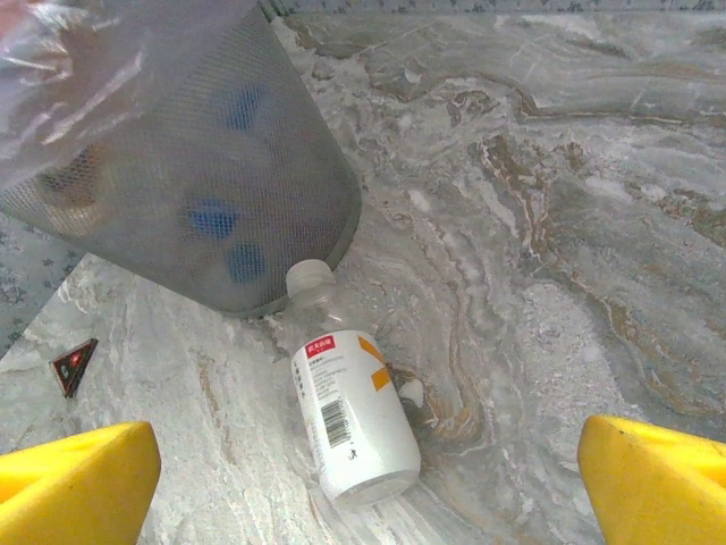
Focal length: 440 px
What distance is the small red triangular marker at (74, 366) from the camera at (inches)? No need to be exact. 20in
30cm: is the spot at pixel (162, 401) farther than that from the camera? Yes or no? Yes
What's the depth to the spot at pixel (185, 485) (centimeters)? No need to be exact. 38cm
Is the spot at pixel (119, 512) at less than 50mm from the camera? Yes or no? No
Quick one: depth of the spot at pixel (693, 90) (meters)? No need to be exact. 0.36m
